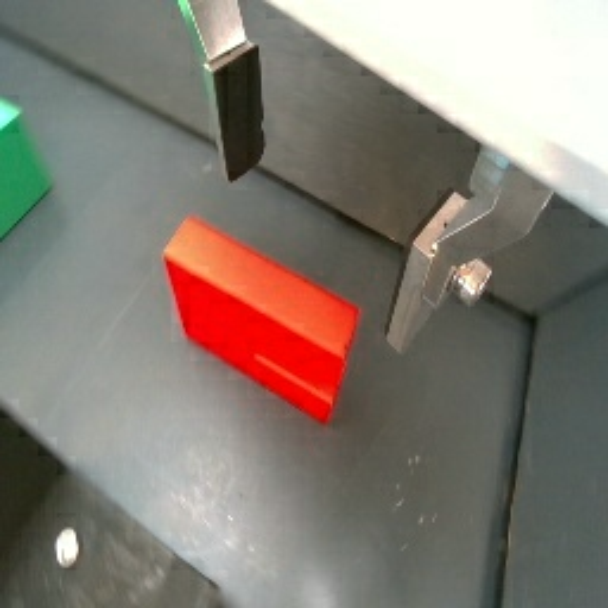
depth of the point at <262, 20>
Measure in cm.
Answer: 28.9
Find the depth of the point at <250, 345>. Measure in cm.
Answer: 20.5
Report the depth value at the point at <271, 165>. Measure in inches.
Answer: 11.9
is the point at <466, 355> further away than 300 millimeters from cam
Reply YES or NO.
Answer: NO
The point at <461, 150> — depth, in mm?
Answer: 254
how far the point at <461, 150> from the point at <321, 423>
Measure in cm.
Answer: 16.9
